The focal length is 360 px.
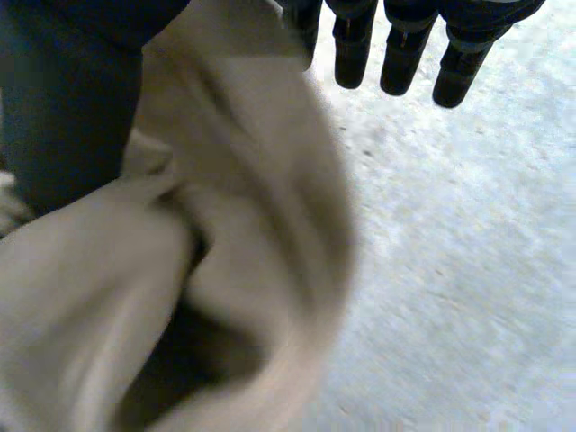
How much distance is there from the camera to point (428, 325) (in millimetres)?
585

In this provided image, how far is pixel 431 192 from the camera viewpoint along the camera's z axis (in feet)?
1.82

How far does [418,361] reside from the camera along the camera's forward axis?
593 millimetres

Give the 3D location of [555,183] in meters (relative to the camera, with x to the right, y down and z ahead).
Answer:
(0.429, -0.047, 0.556)

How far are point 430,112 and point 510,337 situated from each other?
0.40m

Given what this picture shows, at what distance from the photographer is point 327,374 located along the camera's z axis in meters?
0.59

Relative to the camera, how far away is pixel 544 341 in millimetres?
591

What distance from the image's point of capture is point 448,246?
567 millimetres

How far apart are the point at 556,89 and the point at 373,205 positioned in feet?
1.08

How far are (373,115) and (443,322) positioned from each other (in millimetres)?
357

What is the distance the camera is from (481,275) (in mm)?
575

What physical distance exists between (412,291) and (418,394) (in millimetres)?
186

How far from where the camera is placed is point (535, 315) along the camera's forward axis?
585 millimetres

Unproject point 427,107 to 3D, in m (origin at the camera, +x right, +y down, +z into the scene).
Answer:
(0.217, -0.161, 0.538)

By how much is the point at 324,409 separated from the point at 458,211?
0.40 m

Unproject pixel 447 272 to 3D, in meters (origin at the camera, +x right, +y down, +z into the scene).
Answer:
(0.264, 0.096, 0.573)

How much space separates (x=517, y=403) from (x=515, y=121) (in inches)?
18.74

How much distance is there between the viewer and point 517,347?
592 millimetres
